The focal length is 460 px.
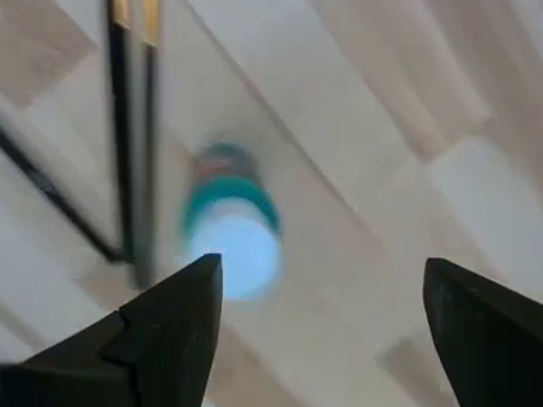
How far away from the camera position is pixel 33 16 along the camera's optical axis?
0.638ft

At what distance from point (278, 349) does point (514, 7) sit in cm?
21.8

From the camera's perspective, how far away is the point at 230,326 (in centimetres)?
25.5

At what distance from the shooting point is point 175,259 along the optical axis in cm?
23.8

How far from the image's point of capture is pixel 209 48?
0.21 meters

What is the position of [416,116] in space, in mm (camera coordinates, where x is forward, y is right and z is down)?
(230, 74, -44)

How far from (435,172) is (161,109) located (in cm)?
14.3

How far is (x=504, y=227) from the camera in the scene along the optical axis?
257 millimetres

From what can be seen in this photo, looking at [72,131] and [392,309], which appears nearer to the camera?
[72,131]

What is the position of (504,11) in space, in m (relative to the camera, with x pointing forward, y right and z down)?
(0.219, 0.114, -0.094)

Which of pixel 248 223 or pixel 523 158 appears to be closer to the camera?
pixel 248 223

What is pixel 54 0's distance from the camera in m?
0.19

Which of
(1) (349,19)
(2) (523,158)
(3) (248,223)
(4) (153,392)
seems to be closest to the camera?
(4) (153,392)

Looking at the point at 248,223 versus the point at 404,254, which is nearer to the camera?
the point at 248,223

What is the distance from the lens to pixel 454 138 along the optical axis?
0.24 m

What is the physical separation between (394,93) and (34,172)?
6.91 inches

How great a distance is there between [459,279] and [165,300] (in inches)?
2.22

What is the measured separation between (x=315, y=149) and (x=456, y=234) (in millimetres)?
96

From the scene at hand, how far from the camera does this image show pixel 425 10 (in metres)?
0.21

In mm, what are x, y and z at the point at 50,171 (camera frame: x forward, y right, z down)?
(215, -103, -15)

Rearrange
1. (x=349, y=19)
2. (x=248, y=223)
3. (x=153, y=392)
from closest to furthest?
(x=153, y=392)
(x=248, y=223)
(x=349, y=19)

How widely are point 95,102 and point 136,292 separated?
9.8 centimetres

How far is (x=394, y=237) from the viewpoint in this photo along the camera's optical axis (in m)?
0.25
